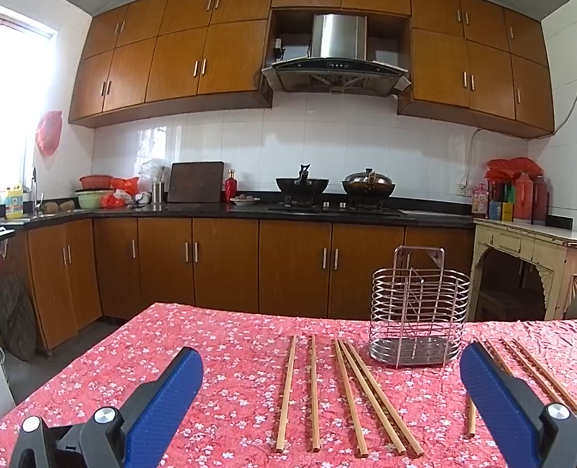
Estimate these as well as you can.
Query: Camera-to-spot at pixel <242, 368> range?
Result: 1.3 feet
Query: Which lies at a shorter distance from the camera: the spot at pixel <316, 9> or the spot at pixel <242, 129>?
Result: the spot at pixel <316, 9>
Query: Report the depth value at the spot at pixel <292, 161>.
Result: 6.9 feet
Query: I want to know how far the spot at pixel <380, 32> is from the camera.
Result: 6.0 feet
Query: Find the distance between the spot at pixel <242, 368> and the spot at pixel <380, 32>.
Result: 7.6 feet
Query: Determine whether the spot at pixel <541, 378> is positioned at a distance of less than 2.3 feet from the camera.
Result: yes
